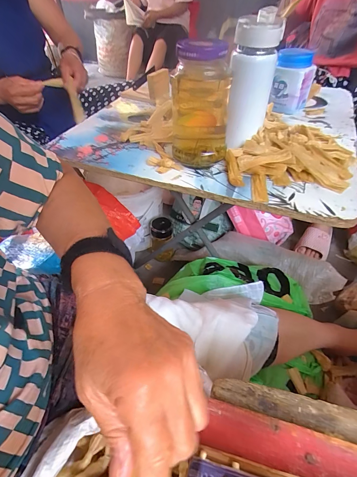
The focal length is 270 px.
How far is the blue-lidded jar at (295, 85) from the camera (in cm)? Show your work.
Opposite edges: (299, 48), (286, 114)
Real span ≈ 15.7 cm
Span in the image = sqrt((299 - 286)^2 + (114 - 48)^2) = 67 px
Distance = focal length * real span / span in the image = 270 * 15.7 / 67 = 63.3 cm
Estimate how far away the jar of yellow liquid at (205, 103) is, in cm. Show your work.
Opposite edges: (202, 40), (199, 168)
Real span ≈ 20.6 cm
Span in the image = sqrt((202 - 199)^2 + (168 - 40)^2) = 128 px
Distance = focal length * real span / span in the image = 270 * 20.6 / 128 = 43.5 cm
